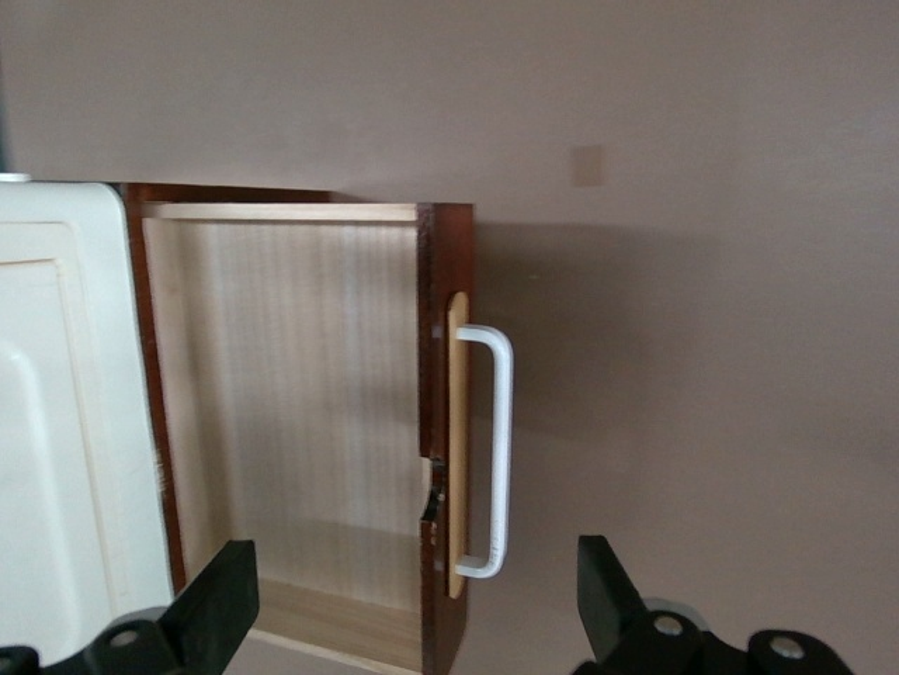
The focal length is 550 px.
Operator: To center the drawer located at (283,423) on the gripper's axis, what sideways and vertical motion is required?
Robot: 11.6 cm to the left; 4.8 cm down
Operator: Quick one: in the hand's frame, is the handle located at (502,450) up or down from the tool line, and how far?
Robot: 4.5 cm down
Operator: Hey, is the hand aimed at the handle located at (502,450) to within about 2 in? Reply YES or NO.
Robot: NO
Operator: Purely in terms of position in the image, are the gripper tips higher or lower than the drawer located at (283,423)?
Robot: lower
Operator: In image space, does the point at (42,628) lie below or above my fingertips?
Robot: below
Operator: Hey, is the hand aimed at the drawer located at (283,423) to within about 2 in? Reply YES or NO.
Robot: NO
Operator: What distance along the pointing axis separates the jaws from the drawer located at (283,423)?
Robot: 24.5 cm
